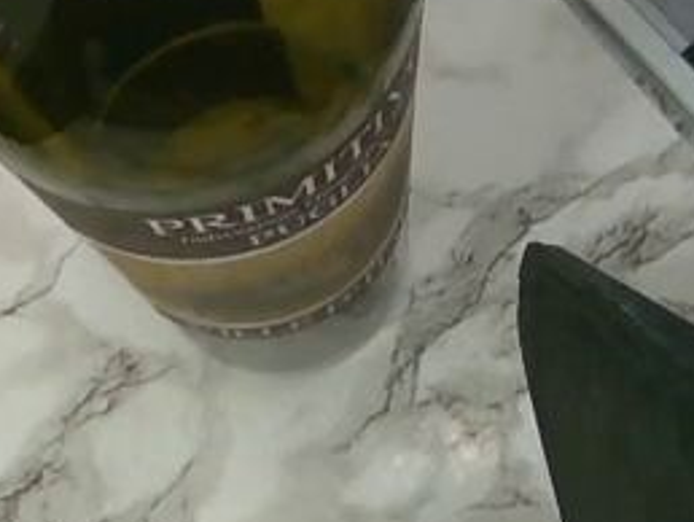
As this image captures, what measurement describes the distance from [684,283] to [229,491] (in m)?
0.140

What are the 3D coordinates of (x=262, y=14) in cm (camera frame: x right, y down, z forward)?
(-1.0, -2.9, 12.1)

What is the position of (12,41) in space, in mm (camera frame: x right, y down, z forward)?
(-39, -26, 118)

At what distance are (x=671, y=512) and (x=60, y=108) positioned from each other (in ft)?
0.259

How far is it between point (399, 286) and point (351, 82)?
0.181m

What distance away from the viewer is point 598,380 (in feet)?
0.394

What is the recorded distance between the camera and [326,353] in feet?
1.010

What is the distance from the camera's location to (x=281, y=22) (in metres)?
0.123

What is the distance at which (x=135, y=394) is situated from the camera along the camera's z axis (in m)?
0.307

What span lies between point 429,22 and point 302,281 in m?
0.163

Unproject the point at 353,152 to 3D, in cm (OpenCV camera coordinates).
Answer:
(0.1, -1.6, 15.0)

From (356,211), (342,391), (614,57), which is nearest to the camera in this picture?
(356,211)

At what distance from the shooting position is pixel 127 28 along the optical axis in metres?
0.117

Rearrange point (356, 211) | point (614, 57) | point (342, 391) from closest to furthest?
point (356, 211), point (342, 391), point (614, 57)

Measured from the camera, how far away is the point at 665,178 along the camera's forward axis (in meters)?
0.318

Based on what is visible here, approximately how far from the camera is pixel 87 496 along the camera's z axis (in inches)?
11.84

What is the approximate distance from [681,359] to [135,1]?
6.8cm

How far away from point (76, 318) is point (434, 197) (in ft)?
0.369

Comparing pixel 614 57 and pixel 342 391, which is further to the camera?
pixel 614 57

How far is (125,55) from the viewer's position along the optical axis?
4.68 inches

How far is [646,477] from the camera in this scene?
4.21 inches

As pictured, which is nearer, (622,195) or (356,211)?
(356,211)
